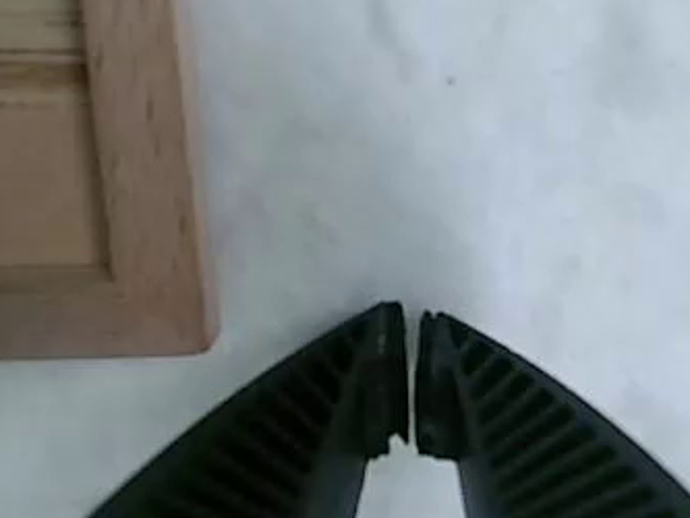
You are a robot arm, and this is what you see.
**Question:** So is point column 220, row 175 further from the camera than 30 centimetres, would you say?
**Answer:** no

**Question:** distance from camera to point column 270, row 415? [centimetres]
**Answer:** Estimated at 10.8 centimetres.

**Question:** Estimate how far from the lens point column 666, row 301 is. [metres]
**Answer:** Its depth is about 0.119 metres.

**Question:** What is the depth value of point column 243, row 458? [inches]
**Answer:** Point column 243, row 458 sits about 4.0 inches away.

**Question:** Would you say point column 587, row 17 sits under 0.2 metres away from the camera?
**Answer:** yes

